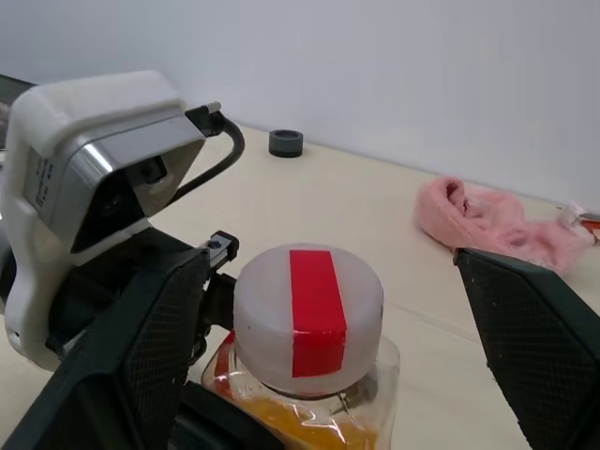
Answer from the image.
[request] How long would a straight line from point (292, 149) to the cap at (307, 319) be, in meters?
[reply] 0.592
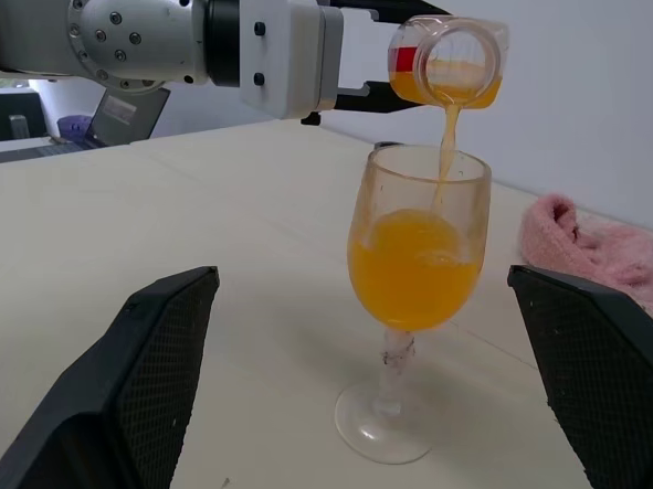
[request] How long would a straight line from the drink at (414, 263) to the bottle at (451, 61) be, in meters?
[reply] 0.097
